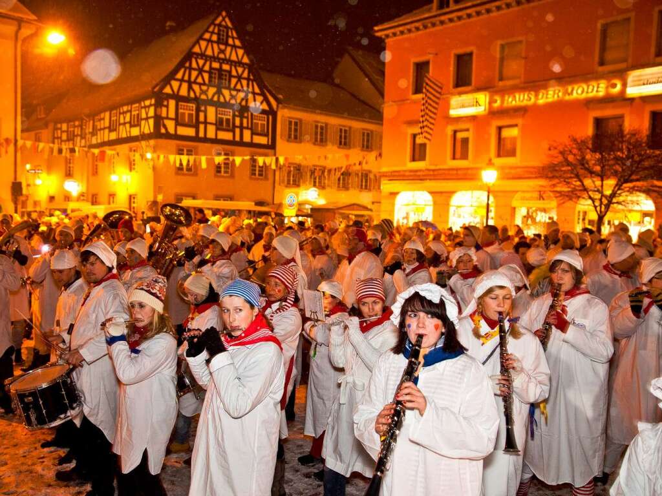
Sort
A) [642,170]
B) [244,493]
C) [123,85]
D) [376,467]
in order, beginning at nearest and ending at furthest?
[376,467], [244,493], [642,170], [123,85]

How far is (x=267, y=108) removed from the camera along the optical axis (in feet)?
138

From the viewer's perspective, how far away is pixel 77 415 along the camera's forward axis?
5.06m

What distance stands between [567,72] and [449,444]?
83.7 feet

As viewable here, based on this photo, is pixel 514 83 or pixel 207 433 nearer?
pixel 207 433

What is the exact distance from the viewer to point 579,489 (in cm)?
488

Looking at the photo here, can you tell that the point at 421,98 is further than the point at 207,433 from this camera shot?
Yes

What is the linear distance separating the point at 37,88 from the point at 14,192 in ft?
118

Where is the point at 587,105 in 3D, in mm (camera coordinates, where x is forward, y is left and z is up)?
(24188, -10718, 5946)

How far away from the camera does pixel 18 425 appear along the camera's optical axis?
6.66m

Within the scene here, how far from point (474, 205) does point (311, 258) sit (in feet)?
57.4

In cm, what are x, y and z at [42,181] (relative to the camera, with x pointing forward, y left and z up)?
(4803, 2385, 554)

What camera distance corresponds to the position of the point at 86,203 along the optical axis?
4197cm

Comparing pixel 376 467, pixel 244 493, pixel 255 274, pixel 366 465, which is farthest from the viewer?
pixel 255 274

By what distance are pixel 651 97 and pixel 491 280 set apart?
22.2 metres

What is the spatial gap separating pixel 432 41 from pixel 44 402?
92.5 feet

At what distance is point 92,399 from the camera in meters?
5.03

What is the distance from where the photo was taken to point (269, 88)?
42.2m

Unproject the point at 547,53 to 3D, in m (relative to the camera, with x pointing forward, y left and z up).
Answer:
(25.38, -9.49, 8.50)

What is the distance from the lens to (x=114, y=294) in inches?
209

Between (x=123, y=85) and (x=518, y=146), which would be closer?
(x=518, y=146)

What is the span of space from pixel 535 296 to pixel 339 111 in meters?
40.7

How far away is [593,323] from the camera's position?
4770 millimetres
